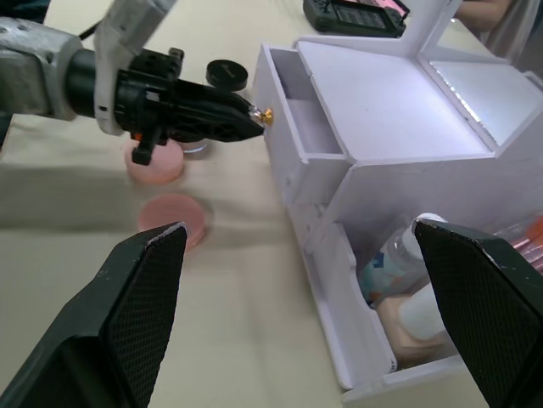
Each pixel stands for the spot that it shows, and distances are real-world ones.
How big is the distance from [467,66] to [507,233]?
0.573ft

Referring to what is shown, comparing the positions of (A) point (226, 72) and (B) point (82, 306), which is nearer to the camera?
(B) point (82, 306)

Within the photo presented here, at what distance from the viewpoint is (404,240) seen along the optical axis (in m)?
0.205

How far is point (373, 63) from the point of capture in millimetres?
301

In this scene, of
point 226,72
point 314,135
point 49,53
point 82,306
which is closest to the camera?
point 82,306

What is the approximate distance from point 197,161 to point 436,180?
0.220 meters

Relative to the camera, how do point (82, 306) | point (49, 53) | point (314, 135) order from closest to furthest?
point (82, 306) < point (49, 53) < point (314, 135)

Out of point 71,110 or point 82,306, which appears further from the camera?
point 71,110

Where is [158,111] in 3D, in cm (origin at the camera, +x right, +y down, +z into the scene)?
(-7.9, -6.2, 22.8)

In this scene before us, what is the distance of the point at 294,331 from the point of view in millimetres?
255

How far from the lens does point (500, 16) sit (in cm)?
91.2

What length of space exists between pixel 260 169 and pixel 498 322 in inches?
11.72

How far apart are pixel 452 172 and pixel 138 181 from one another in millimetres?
258

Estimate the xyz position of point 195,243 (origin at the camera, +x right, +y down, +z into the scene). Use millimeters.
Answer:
(-64, 34, 277)

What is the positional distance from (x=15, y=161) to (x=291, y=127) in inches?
9.70

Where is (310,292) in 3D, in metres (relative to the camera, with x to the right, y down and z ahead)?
(0.031, 0.076, 0.279)

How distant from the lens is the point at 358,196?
0.740 feet

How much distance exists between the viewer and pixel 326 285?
0.844 feet

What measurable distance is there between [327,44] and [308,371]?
0.888ft

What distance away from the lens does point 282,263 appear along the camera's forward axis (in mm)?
289

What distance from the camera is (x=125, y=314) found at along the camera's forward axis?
0.062 m

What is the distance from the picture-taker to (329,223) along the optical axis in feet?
0.815

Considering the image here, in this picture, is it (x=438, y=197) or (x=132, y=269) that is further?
(x=438, y=197)
